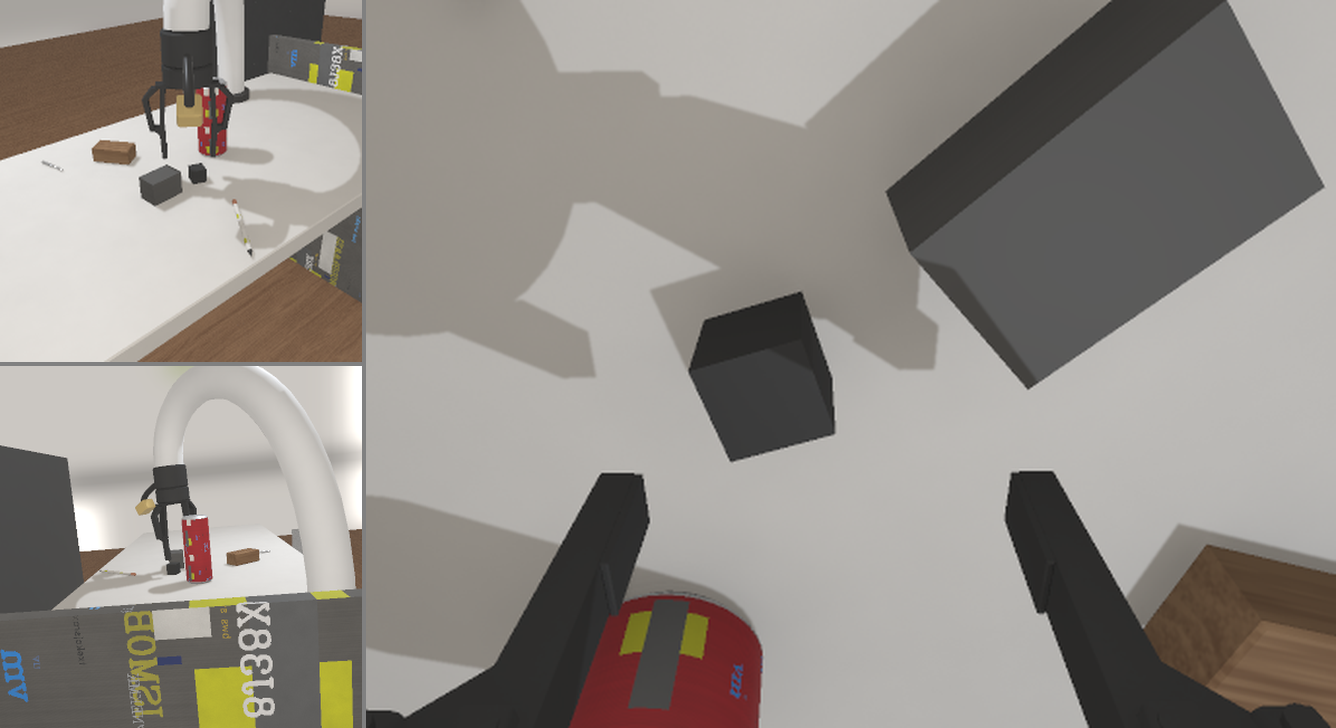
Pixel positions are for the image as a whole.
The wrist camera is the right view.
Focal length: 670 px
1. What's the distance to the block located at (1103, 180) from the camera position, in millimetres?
It's about 104 millimetres away.
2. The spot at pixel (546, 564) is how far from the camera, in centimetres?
Estimated at 18.7 centimetres.
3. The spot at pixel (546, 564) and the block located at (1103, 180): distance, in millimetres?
About 172 millimetres apart.
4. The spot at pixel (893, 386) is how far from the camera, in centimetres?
16.5 centimetres from the camera.
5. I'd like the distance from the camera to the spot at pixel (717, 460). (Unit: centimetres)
It's about 17.3 centimetres away.
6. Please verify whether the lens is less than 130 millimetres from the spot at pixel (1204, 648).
Nope.
